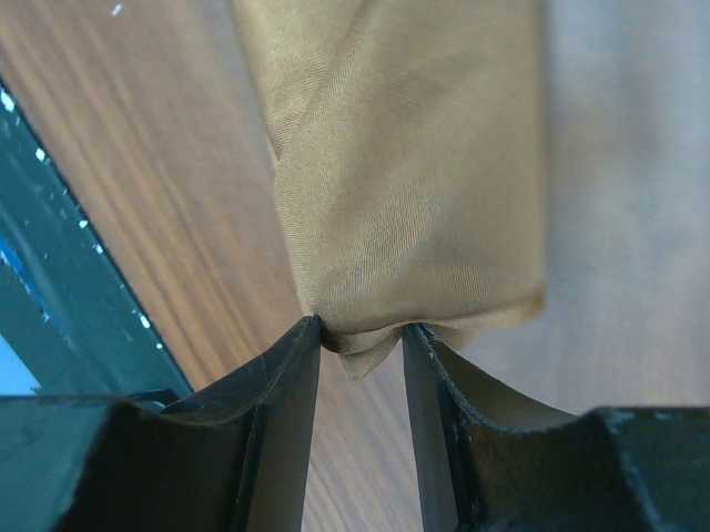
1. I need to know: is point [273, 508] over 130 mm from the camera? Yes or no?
No.
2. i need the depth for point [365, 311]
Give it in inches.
6.1 in.
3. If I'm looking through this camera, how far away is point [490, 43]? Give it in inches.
5.0 in.
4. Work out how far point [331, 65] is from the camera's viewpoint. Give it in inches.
5.5 in.
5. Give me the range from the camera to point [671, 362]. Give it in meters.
0.160 m.
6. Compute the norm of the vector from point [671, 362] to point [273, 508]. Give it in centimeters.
15.5 cm.
